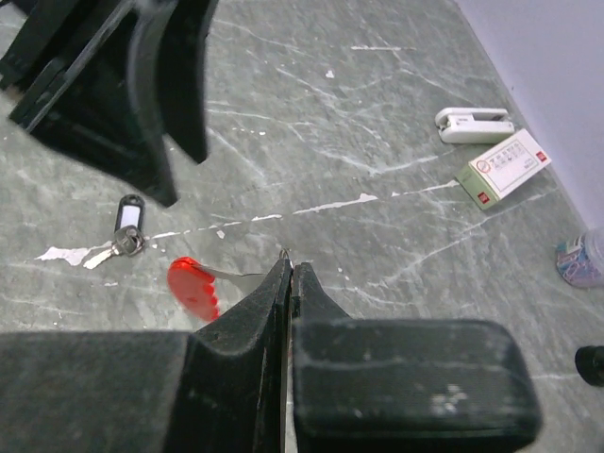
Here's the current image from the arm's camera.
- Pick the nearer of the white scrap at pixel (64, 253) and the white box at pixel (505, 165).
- the white scrap
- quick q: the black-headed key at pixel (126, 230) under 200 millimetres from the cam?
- no
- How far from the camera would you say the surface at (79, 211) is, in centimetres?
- 33.2 centimetres
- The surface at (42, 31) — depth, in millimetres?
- 153 millimetres
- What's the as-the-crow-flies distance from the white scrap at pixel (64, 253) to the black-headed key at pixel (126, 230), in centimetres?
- 5.3 centimetres
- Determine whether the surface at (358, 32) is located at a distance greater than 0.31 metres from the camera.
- yes
